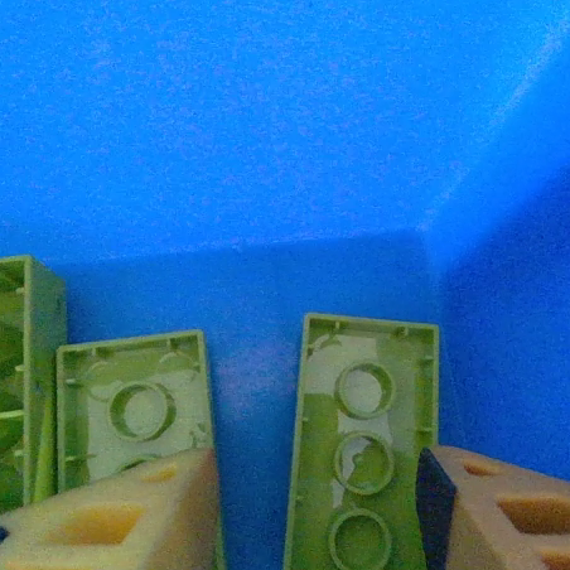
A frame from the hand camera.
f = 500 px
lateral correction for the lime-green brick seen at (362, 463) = right
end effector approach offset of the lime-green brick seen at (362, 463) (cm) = 2.0
